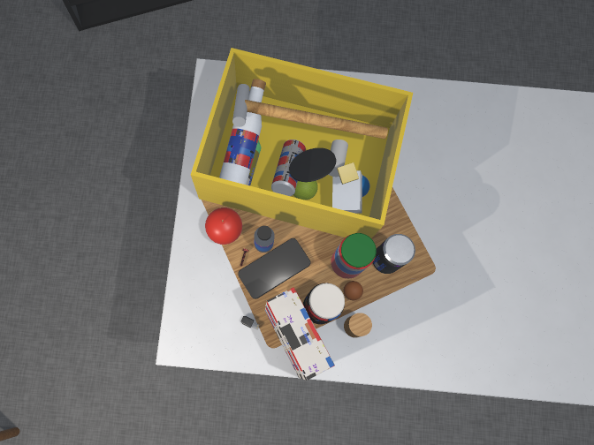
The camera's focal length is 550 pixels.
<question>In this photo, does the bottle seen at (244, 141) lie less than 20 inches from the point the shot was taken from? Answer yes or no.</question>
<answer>no</answer>
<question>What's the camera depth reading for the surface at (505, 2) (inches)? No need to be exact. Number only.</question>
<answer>85</answer>
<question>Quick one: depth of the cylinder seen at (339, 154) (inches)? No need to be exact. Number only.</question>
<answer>47</answer>
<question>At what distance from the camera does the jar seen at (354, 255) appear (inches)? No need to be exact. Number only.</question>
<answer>43</answer>
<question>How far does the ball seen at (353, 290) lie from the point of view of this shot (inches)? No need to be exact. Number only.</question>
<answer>47</answer>
